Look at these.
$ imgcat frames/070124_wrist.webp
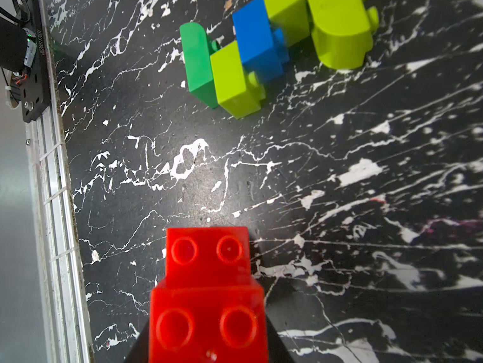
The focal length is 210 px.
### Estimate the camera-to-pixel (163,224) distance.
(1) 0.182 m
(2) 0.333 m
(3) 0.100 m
(1) 0.182 m

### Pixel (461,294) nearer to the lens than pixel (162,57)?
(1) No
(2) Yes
(2) Yes

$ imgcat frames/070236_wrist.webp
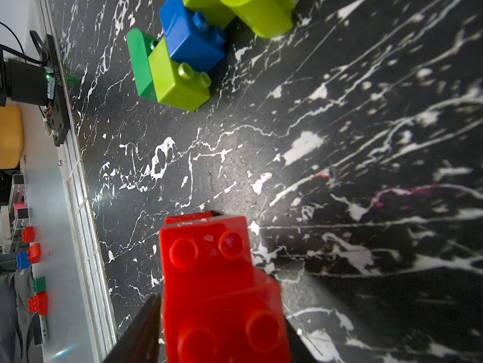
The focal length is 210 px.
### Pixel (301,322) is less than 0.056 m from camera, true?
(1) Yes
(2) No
(2) No

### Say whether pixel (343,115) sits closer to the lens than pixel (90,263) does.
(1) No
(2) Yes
(2) Yes

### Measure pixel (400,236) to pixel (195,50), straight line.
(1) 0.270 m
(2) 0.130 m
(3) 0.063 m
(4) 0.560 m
(2) 0.130 m

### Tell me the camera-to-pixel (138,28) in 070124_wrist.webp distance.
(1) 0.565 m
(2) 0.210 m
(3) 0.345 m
(2) 0.210 m

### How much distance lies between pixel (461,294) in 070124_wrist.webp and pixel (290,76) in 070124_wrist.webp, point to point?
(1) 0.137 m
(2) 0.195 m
(1) 0.137 m

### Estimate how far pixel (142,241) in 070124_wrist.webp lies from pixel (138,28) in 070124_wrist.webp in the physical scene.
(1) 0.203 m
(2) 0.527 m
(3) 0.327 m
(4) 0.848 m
(1) 0.203 m

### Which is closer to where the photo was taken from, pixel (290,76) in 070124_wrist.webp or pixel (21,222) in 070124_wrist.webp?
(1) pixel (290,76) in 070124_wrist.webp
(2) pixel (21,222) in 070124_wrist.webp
(1) pixel (290,76) in 070124_wrist.webp

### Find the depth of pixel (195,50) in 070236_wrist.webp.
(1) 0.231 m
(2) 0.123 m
(2) 0.123 m

